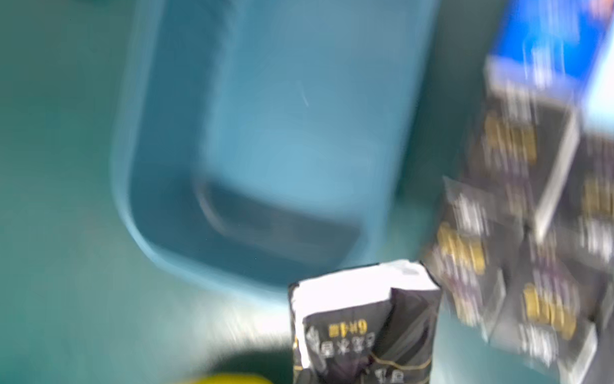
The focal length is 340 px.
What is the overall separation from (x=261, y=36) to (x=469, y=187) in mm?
180

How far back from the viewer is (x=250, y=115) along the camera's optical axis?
262 mm

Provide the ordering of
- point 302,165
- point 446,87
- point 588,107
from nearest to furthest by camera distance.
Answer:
1. point 588,107
2. point 446,87
3. point 302,165

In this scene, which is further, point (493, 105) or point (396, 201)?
point (396, 201)

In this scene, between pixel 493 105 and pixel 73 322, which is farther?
pixel 73 322

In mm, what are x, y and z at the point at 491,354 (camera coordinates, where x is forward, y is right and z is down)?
(210, 120, 98)

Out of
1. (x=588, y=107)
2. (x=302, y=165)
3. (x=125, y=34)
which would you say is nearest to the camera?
(x=588, y=107)

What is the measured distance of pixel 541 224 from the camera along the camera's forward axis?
185 mm

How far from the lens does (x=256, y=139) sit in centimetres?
26.1

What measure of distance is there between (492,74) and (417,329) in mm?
165

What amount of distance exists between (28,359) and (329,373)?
0.36m

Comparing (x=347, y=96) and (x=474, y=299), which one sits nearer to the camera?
(x=474, y=299)

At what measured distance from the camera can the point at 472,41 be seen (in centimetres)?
21.7

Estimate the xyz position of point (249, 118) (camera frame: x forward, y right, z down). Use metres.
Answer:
(0.263, -0.043, -0.052)

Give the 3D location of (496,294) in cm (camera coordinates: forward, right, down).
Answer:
(19.0, 11.1, 5.5)

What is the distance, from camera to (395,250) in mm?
228

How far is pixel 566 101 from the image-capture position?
0.18m

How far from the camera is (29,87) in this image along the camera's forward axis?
0.33m

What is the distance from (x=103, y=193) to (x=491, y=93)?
1.011 ft

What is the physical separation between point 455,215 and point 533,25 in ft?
0.35

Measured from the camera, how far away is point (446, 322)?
0.22m

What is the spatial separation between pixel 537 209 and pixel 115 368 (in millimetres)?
337

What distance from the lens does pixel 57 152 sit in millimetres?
318
